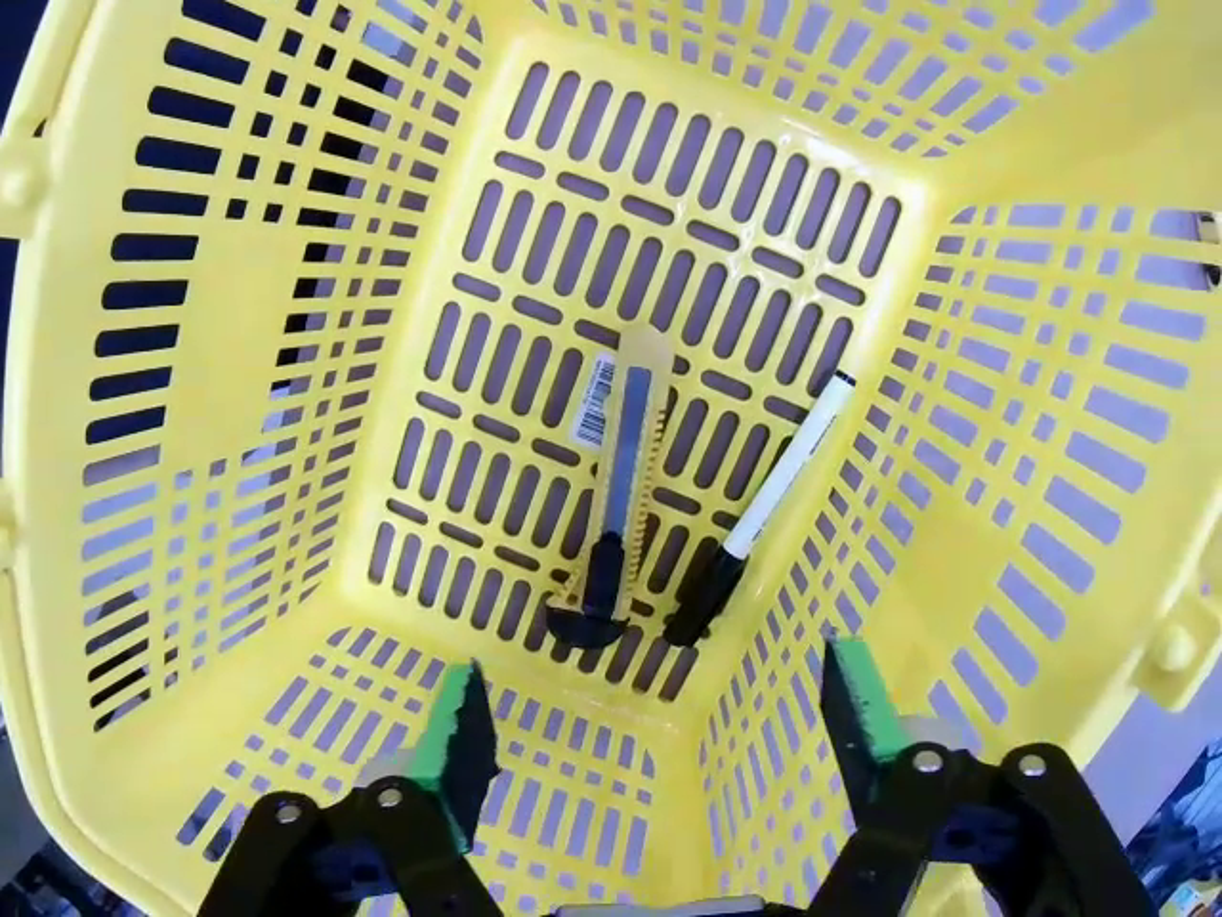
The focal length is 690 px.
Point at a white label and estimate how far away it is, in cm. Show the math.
Position in the image: (592, 419)
Endpoints: (584, 445), (612, 356)
Size in the image = √((612 - 584)² + (445 - 356)²) = 93 px
Physical size ≈ 3.9 cm
Depth = focal length × physical size / size in the image = 690 × 3.9 / 93 = 28.9 cm
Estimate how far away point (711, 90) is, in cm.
24.1
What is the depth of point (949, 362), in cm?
20.7
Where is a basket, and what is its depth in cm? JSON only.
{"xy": [340, 243], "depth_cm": 21.3}
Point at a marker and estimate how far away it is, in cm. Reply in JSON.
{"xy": [718, 577], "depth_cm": 28.8}
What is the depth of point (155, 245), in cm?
13.6
